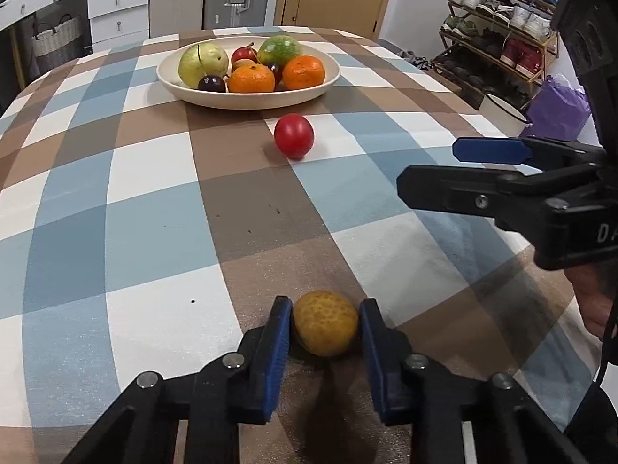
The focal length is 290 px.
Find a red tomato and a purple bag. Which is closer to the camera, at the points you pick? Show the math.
Red tomato: at (293, 136), depth ≈ 23.4 cm
Purple bag: at (559, 105), depth ≈ 107.5 cm
Comparison: 23.4 < 107.5
Closer to the camera: red tomato
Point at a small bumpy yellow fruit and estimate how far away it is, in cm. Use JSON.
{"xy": [326, 328], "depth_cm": 12.0}
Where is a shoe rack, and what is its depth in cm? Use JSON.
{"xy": [495, 24], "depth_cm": 134.7}
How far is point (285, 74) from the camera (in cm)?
30.7
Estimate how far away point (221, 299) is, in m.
0.163
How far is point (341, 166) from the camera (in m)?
0.261
